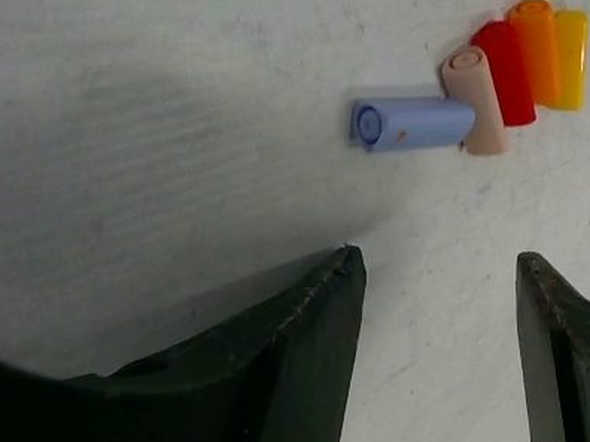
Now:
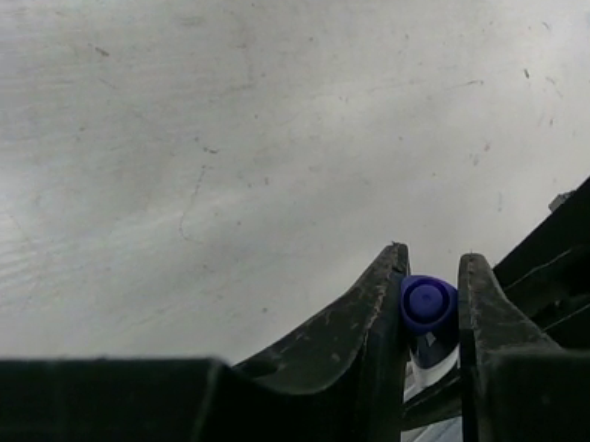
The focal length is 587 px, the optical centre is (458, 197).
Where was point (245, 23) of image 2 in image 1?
[417, 295]
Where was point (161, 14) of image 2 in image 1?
hidden
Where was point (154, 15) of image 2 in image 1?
hidden
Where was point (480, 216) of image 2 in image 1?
out of view
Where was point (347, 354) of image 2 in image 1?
on the gripper
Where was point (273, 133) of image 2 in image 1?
[427, 399]
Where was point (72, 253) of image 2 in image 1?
out of view
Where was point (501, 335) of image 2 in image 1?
on the gripper
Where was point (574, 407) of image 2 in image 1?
on the gripper
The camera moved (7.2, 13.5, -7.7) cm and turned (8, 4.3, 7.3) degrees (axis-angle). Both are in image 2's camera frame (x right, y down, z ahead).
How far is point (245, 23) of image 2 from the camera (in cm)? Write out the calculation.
Same point in image 1: (417, 295)
Lens distortion: small
Without the rotation = (417, 295) rotated by (-8, -4.3, -7.3) degrees = (389, 390)
Disparity in y = 390 - 23 = 367 px
Pixels from centre = 390 - 197 = 193 px
Depth = (focal length * move down - pixels from centre * move ahead) / disparity = (587 * 13.5 - 193 * (-7.7)) / 367 = (7924.5 - (-1486.1)) / 367 = 9410.6 / 367 = 25.6 cm
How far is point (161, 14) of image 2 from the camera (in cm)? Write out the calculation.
Same point in image 1: hidden, so can't triangulate
Depth ~ 22.4 cm
